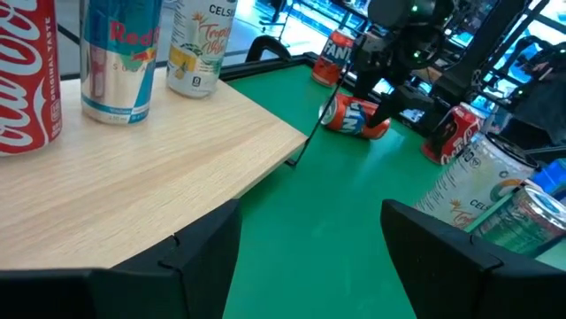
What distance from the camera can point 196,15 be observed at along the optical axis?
264 mm

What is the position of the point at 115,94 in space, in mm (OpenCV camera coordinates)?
(-137, -55, 229)

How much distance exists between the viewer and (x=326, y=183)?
404 mm

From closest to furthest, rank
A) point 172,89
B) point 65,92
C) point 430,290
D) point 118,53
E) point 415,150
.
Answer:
point 430,290
point 118,53
point 65,92
point 172,89
point 415,150

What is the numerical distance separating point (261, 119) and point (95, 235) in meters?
0.24

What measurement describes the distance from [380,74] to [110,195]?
41.3cm

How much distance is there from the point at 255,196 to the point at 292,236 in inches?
2.44

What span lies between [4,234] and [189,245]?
14.8cm

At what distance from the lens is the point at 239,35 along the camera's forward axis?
314.8 cm

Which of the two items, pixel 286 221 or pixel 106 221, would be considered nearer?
pixel 106 221

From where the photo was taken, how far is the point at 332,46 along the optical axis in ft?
2.07

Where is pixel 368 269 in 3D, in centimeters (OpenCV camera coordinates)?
(8.9, 11.5, 30.7)

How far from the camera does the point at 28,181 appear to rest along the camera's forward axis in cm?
17.6

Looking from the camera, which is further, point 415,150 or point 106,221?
point 415,150

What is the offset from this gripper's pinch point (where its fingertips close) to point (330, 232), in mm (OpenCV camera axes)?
(41, 61, 219)

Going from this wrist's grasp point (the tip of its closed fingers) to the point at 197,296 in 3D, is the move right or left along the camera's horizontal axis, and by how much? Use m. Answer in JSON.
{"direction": "left", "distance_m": 0.031}

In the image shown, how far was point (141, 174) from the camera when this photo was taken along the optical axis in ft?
0.71

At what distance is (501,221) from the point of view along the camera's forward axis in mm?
284

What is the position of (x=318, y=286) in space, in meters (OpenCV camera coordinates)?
(0.031, 0.115, 0.266)

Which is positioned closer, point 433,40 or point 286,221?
point 286,221

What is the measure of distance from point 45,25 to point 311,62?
2.193 feet

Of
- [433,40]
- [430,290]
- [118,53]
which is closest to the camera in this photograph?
[430,290]

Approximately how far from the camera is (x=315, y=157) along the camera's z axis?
0.45 m

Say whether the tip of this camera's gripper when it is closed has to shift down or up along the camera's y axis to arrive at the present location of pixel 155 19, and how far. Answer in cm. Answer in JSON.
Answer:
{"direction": "up", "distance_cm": 12.3}

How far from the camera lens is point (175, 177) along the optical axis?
23.0 cm

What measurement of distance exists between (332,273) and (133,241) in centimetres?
18.9

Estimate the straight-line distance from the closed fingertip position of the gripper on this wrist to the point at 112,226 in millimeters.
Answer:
136
